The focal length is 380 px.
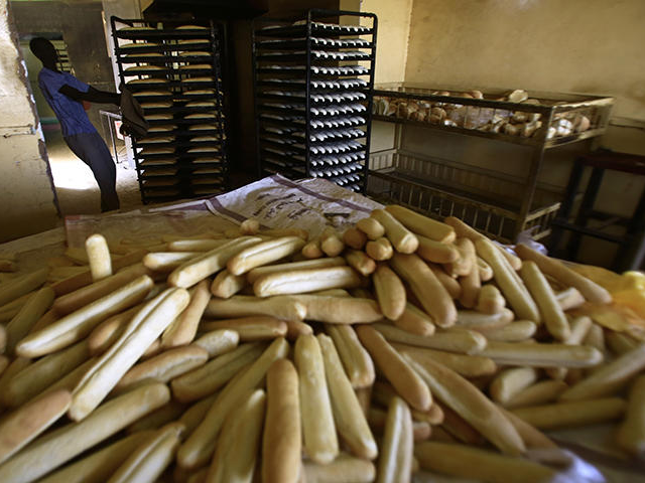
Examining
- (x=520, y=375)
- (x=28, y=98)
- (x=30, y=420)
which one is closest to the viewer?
(x=30, y=420)

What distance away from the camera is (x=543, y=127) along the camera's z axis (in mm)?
2694

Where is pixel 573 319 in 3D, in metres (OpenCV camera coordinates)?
(0.65, 0.20, 1.02)

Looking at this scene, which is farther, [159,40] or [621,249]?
[159,40]

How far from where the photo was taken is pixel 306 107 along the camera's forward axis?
3300mm

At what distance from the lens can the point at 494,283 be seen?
1.06m

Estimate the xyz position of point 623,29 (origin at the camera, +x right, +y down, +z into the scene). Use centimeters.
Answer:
(235, -166, 309)

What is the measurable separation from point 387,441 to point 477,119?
3129mm

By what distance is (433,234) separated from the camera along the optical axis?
3.61ft

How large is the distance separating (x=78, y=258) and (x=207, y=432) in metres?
1.11

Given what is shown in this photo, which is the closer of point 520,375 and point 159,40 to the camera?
point 520,375

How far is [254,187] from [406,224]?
1.77 m

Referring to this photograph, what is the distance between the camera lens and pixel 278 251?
3.75ft

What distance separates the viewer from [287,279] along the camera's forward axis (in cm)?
99

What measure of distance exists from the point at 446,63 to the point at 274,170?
223 cm

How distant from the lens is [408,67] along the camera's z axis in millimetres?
4629

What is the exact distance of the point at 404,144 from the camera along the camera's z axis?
4.85 meters

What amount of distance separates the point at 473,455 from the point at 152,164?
3.84m

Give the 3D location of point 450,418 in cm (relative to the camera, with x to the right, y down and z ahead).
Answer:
(26, 36, 79)

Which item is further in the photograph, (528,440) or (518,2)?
(518,2)

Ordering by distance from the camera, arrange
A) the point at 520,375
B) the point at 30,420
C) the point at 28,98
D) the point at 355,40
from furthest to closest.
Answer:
the point at 355,40, the point at 28,98, the point at 520,375, the point at 30,420

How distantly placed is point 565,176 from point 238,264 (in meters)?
3.62

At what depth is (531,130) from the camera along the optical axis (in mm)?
2850
